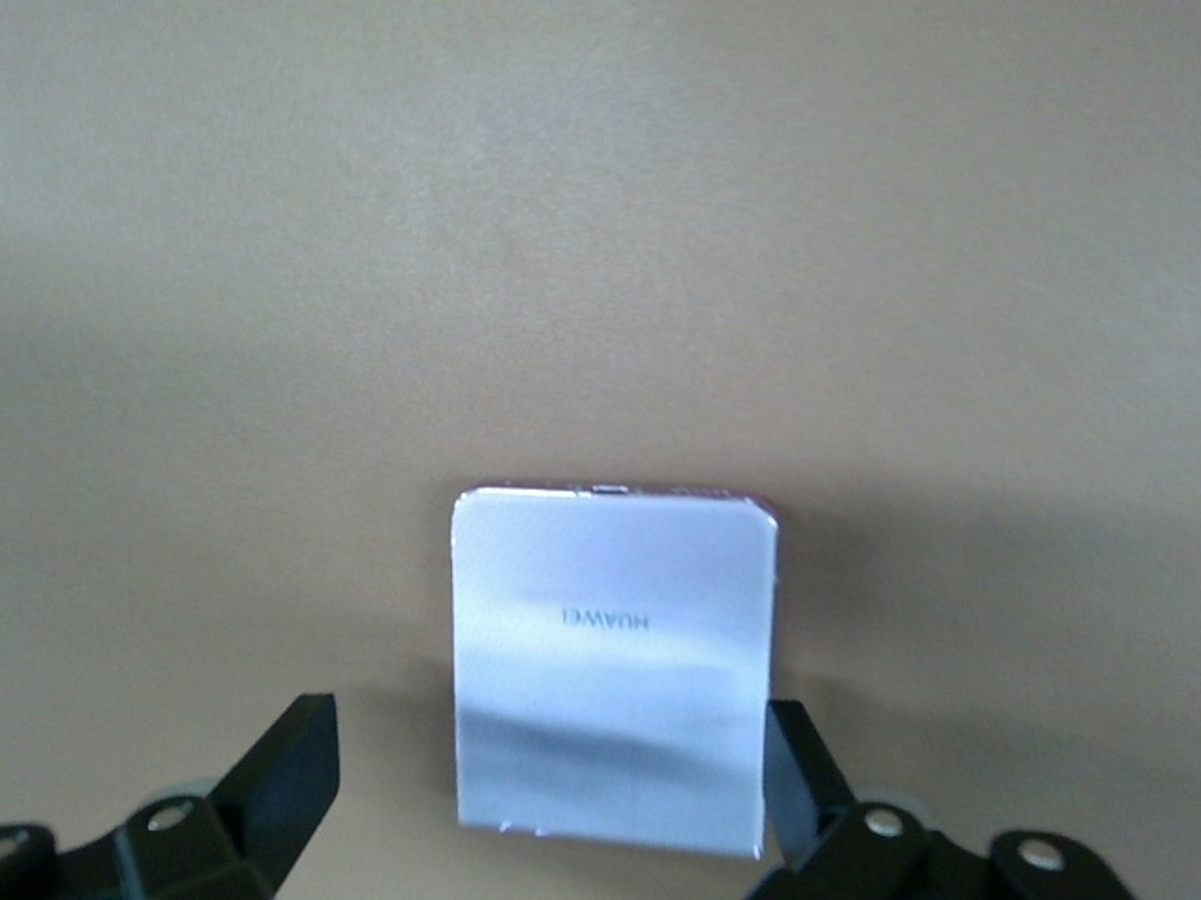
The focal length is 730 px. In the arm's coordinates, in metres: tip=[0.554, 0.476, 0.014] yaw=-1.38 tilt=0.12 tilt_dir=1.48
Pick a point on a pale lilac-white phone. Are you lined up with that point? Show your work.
Pale lilac-white phone: at (614, 670)
Spot straight below the gripper: (561, 705)
Offset right in the picture ~ 0.013 m
Offset up in the picture ~ 0.009 m
Picture right, in the arm's axes = (cos(yaw), sin(yaw)) = (cos(-1.38), sin(-1.38)) = (0.190, -0.982)
Picture up, in the arm's axes = (-sin(yaw), cos(yaw)) = (0.982, 0.190)
Move = offset right * picture right + offset up * picture up = 0.013 * (0.190, -0.982) + 0.009 * (0.982, 0.190) = (0.011, -0.011) m
Goal = tip + move = (0.554, 0.476) + (0.011, -0.011) = (0.565, 0.465) m
Length of the move = sqrt(0.011**2 + (-0.011)**2) = 0.016 m
Lined up (within 0.02 m)? 0.016 < 0.02, so yes
